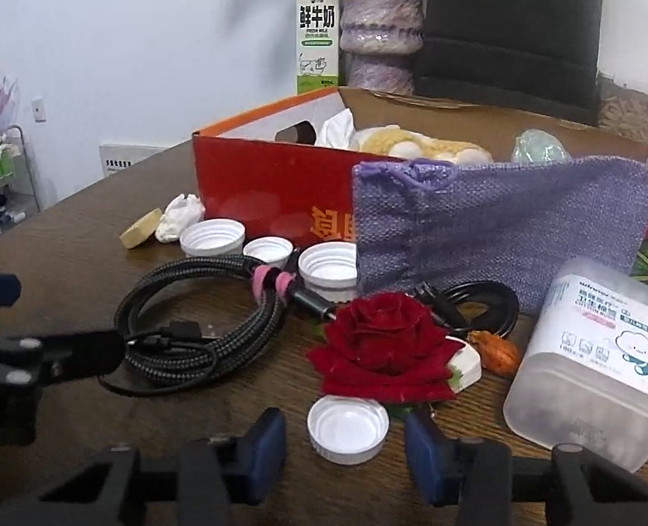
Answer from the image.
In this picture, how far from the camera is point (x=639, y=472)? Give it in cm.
13.7

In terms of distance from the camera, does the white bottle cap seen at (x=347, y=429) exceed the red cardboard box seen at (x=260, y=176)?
No

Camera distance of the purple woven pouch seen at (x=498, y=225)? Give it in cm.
19.7

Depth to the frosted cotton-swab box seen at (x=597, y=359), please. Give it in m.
0.136

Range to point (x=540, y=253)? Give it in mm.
207

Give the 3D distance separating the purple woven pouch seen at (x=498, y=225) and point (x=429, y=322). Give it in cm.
6.0

